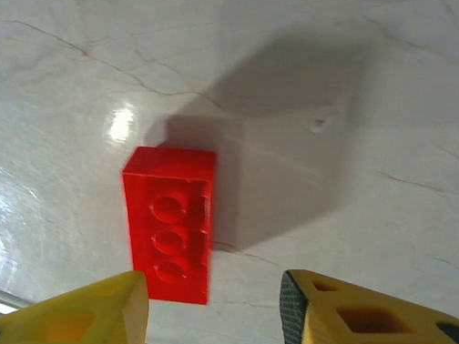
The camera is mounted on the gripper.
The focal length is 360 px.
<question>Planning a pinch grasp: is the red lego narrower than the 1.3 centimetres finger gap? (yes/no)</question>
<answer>no</answer>
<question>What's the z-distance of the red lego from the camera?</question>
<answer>roughly 12.3 centimetres</answer>
